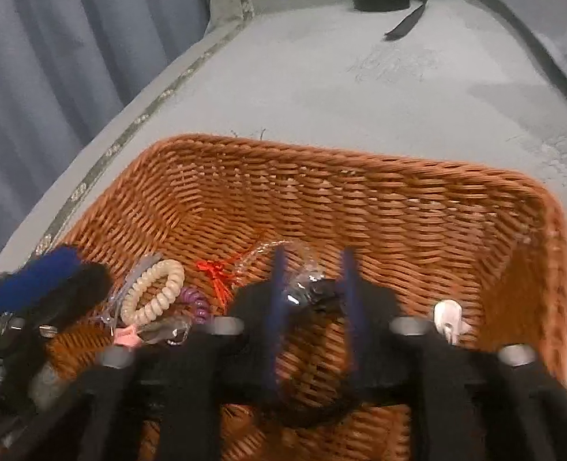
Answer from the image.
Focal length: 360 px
Compare the spot at pixel (67, 255) with the spot at pixel (560, 75): which one is closer to the camera?
the spot at pixel (67, 255)
Along the viewing direction, how far away is the spot at pixel (226, 360)? Round it.
around 8 centimeters
Tell me how far into the scene the pale blue sofa seat located at (432, 98) sits, measured from the camera. Round it.
around 35 centimeters
Compared with the spot at pixel (159, 122), is the spot at pixel (222, 188) farther from the camera? (yes/no)
no
